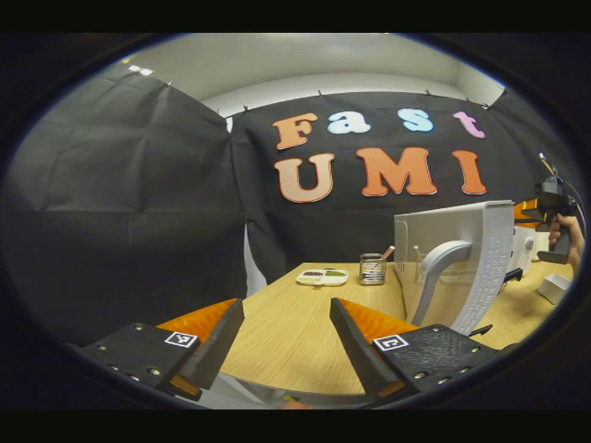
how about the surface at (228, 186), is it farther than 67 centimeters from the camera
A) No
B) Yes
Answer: B
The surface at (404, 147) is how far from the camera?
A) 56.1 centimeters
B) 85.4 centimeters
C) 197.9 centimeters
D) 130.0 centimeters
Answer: B
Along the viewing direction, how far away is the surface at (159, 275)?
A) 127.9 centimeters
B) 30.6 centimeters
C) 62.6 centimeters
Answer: C
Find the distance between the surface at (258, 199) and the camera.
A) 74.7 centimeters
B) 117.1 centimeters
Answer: B
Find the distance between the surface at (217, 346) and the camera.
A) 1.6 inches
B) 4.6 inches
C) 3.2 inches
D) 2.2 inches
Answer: C
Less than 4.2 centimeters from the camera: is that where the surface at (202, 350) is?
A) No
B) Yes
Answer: A
